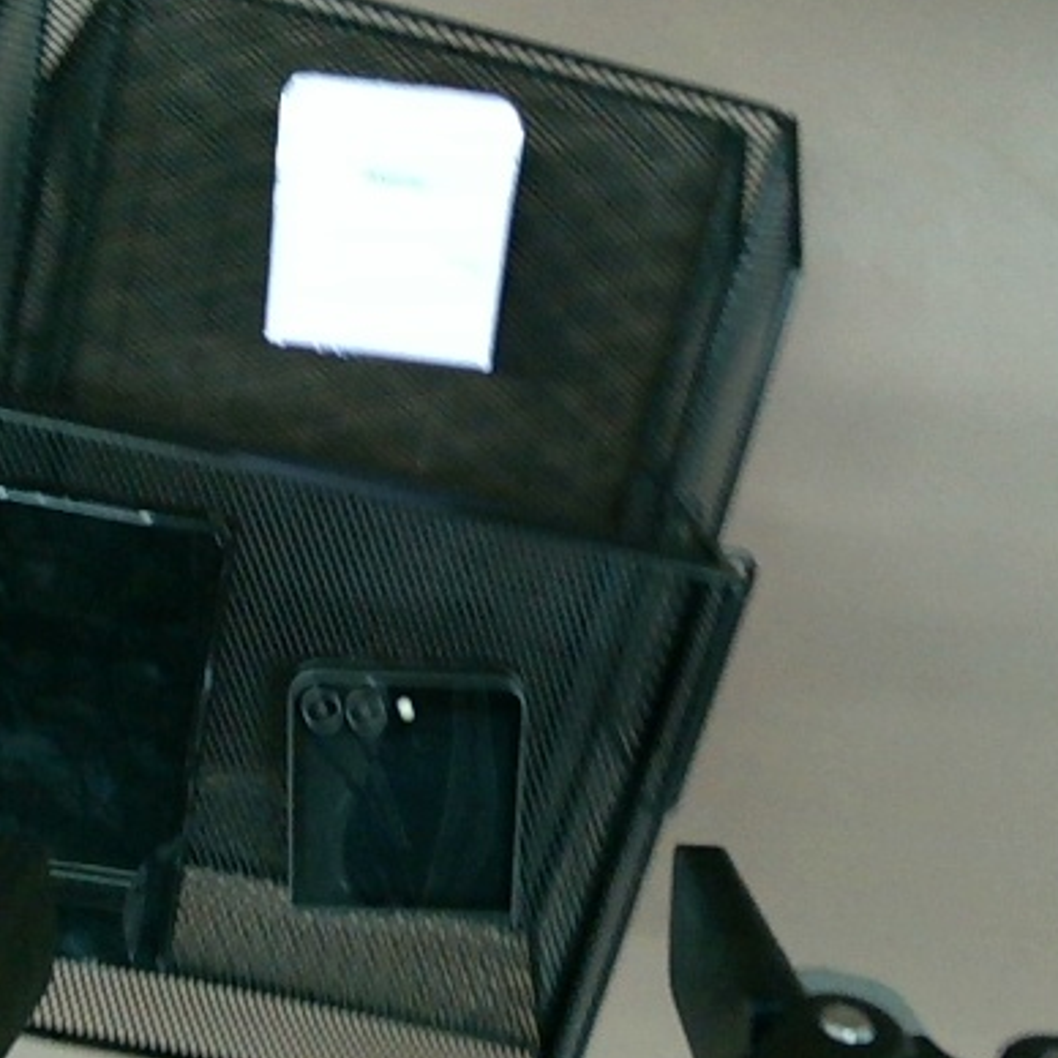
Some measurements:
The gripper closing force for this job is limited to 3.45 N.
Prompt: What distance separates the lavender phone at (394, 227) from the camera? Answer in inches.
Response: It's about 13.2 inches away.

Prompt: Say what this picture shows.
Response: A black mesh organizer holds a bright white rectangular item, a dark device with two camera lenses, and another dark flat device.

Prompt: The lavender phone at (394, 227) — how wide is it in reality? Answer in inches.
Response: About 2.9 inches.

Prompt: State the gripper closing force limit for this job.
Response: 3.45 N

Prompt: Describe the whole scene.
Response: A black mesh organizer with compartments sits on a plain beige-grey surface. A bright, overexposed white rectangle with rounded top corners is in the upper compartment, and two dark, glossy flat devices are in the lower one. Black gripper parts show at the bottom edges of the view.

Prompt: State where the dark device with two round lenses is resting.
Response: It is in the lower compartment of the black mesh organizer.

